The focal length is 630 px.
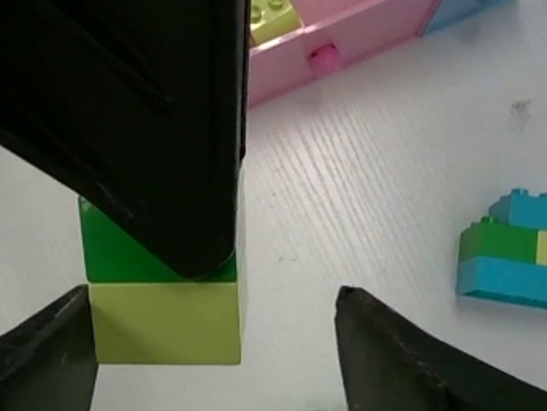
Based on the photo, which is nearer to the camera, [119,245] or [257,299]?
[119,245]

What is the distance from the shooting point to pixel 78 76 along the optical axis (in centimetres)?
9.5

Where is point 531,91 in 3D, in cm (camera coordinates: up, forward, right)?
(7.2, 40.7, 16.1)

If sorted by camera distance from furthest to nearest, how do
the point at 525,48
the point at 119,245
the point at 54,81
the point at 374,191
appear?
the point at 525,48 > the point at 374,191 > the point at 119,245 > the point at 54,81

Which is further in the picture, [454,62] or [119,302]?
[454,62]

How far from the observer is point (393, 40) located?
399 mm

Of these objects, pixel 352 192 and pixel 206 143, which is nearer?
pixel 206 143

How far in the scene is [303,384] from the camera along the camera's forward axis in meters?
0.357

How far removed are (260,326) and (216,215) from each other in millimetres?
259

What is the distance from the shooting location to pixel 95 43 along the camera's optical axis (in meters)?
0.092

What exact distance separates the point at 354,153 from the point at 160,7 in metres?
0.309

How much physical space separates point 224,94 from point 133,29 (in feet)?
0.055

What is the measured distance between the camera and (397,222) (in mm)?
382

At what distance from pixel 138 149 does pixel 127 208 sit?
0.013 m

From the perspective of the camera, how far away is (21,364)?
0.093 m

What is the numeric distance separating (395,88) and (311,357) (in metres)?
0.175

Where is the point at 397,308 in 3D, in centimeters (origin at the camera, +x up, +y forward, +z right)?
(-6.0, 37.0, 7.1)

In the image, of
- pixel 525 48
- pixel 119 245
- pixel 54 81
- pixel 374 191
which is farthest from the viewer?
pixel 525 48

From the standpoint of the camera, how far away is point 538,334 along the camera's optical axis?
1.219 feet

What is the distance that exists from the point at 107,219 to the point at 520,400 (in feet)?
0.263

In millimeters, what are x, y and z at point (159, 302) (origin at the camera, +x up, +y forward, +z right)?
(-20, 128, -24)

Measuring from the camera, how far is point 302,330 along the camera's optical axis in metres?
0.364

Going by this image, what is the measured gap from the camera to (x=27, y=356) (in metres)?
0.096
